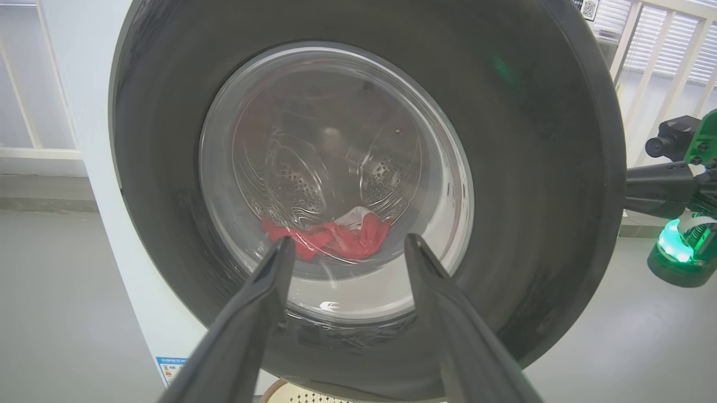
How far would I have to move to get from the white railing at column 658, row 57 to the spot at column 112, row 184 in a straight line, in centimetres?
206.8 centimetres
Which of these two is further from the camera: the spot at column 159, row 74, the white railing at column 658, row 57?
the white railing at column 658, row 57
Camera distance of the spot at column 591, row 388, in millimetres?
632 millimetres
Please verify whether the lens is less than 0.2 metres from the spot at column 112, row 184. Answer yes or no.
no
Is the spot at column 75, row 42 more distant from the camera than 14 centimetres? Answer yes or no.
yes
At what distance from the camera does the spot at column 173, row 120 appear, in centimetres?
29.5 centimetres
